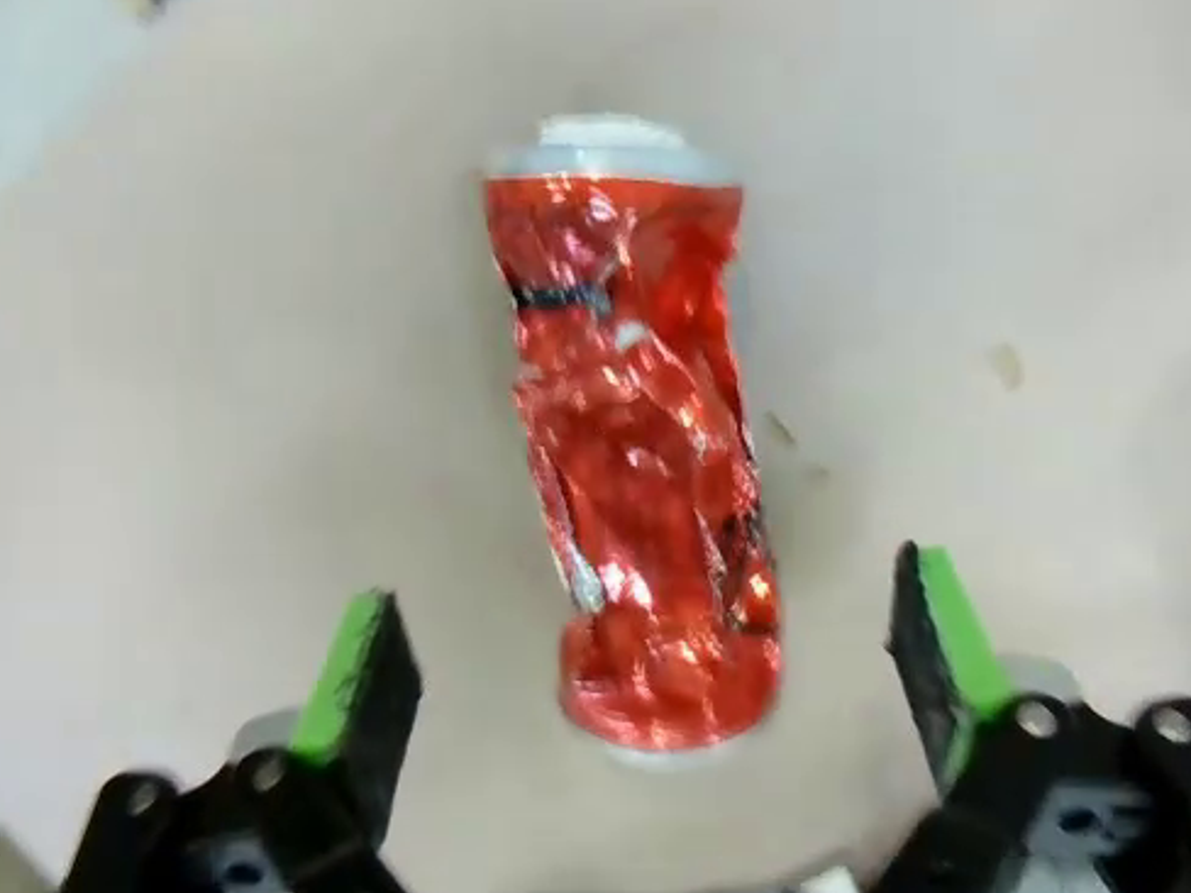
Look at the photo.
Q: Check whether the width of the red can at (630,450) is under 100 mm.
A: yes
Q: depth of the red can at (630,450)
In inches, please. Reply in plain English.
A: The red can at (630,450) is at a depth of 6.7 in.
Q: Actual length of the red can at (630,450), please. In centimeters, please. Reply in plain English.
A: The length of the red can at (630,450) is about 12.8 cm.
